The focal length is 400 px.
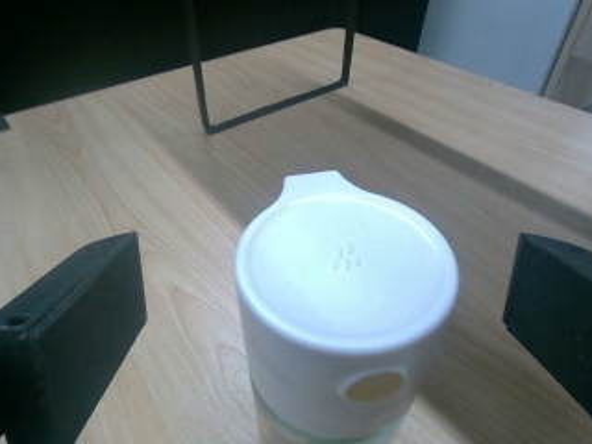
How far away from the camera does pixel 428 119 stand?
609 millimetres

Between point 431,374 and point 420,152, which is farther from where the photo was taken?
point 420,152

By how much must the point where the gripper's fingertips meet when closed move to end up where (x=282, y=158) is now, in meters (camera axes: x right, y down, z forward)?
(-0.025, -0.091, 0.423)

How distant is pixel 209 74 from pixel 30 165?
36.4 centimetres

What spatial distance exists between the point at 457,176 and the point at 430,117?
0.154 metres

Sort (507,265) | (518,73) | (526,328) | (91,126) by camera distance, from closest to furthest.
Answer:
(526,328), (507,265), (91,126), (518,73)

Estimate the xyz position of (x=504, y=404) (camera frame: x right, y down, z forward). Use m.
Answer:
(0.151, 0.132, 0.292)

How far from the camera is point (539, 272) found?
88mm

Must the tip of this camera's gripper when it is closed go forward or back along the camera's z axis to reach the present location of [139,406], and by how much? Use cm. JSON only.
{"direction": "forward", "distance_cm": 17.9}

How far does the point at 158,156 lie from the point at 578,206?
0.517 metres

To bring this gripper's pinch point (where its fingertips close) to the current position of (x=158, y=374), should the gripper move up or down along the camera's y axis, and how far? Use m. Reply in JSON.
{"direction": "down", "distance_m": 0.113}

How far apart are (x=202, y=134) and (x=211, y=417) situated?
41.1cm

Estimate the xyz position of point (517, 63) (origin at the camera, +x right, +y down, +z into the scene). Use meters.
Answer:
(0.812, -0.582, 1.486)

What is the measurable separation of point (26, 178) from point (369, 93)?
0.523m

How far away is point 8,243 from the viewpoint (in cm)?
40.4

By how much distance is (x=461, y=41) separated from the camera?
1.601 meters

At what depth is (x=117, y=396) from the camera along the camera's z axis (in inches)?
11.65

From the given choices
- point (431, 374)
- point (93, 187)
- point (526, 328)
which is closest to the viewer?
point (526, 328)

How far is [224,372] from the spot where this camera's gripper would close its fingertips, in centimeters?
23.8

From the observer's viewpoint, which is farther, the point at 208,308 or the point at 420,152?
the point at 420,152

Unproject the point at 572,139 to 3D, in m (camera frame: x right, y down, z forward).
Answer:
(0.384, -0.115, 0.563)

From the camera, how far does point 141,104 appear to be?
0.656 metres

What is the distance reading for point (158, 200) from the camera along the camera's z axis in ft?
1.536

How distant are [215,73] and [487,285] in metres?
0.610

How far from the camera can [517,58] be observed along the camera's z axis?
4.845ft

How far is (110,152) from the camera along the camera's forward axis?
54.5cm

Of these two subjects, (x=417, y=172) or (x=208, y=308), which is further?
(x=417, y=172)
